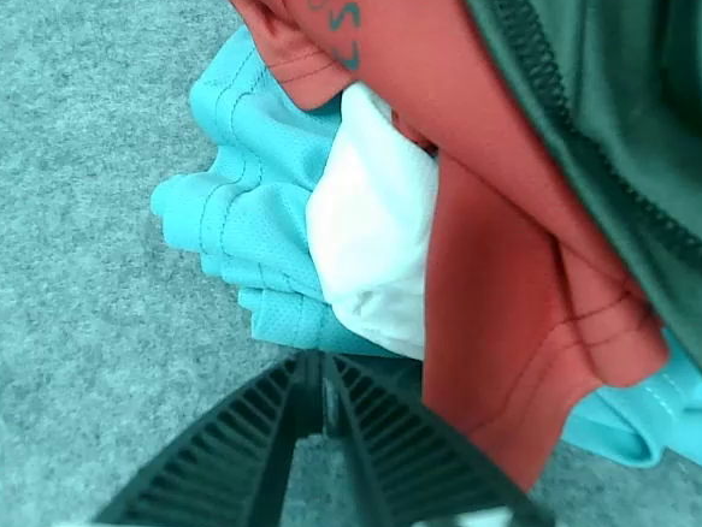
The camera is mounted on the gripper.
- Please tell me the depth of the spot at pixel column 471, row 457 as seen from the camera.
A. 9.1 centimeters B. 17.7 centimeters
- A
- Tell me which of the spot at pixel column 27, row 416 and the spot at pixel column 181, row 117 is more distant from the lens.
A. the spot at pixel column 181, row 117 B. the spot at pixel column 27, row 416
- A
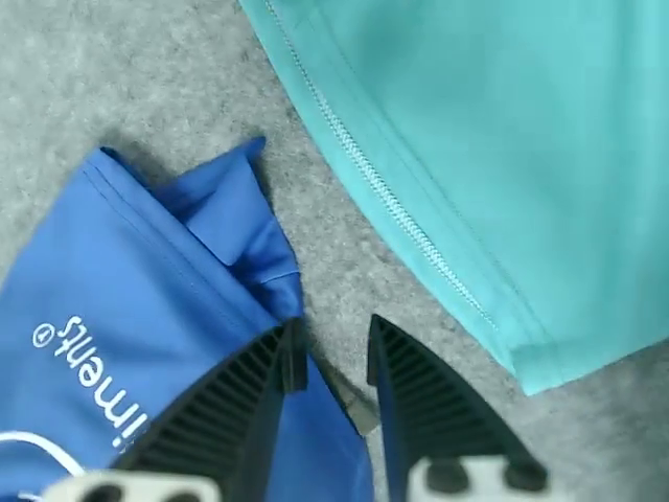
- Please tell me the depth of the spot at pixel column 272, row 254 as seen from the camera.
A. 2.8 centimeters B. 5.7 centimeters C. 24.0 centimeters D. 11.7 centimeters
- C
